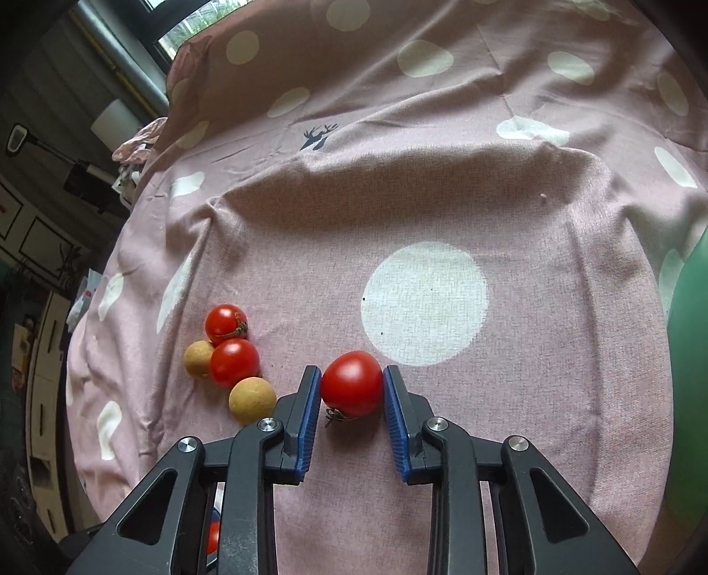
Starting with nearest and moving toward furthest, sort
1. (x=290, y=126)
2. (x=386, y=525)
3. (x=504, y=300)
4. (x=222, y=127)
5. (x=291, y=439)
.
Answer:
1. (x=291, y=439)
2. (x=386, y=525)
3. (x=504, y=300)
4. (x=290, y=126)
5. (x=222, y=127)

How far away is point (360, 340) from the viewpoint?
0.467 ft

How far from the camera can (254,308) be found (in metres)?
0.173

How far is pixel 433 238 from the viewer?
151 millimetres

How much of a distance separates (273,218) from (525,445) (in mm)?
198

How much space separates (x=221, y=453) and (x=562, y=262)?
170 mm

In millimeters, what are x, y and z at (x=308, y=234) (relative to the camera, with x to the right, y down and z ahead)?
(-31, -47, 180)

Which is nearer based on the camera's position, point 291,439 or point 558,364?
point 291,439

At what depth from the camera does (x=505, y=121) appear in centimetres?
17.4

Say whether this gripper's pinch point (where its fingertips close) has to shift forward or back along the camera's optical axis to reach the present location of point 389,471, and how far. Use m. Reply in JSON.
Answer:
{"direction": "back", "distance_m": 0.021}

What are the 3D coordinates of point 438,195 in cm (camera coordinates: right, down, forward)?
(5.1, -6.4, 14.7)

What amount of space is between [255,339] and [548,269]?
0.175 m

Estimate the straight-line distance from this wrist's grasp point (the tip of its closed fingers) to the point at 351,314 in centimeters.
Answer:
3.7

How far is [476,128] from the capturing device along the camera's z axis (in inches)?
6.93

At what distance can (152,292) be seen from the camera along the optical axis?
0.210 m

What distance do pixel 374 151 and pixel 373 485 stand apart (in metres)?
0.188

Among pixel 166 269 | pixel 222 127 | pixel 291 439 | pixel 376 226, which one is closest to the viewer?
pixel 291 439

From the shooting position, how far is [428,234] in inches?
5.99

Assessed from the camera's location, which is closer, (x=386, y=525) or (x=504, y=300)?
(x=386, y=525)

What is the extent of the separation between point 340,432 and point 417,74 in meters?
0.345

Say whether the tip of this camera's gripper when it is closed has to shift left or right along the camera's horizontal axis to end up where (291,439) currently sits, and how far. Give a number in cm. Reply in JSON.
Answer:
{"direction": "left", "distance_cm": 2.0}

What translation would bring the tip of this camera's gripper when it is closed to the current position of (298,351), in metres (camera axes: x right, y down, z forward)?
(-0.032, -0.009, 0.021)

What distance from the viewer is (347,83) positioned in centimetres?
25.3

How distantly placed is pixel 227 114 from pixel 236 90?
0.047 m

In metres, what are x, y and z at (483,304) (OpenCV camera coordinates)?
(0.066, 0.000, 0.127)

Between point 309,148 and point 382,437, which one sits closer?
point 382,437

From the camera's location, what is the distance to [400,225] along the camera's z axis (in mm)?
159
